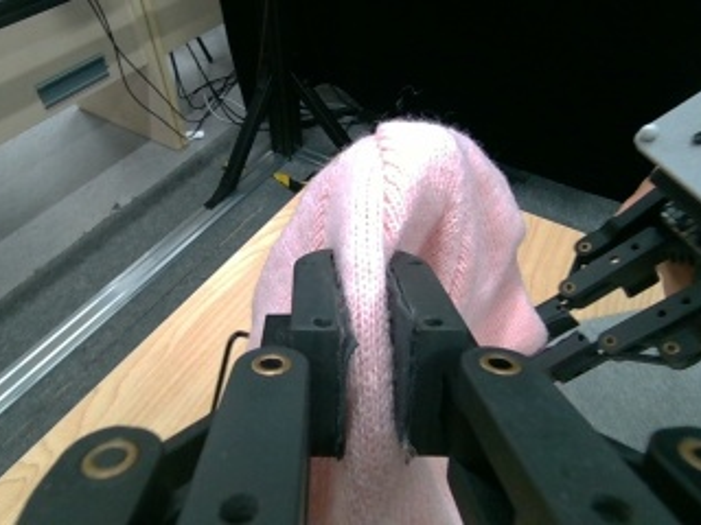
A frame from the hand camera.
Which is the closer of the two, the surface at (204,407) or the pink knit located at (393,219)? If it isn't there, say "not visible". The pink knit located at (393,219)
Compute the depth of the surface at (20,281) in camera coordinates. 1195 mm
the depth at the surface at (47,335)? 1080 mm
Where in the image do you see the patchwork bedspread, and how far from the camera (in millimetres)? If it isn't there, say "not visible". not visible
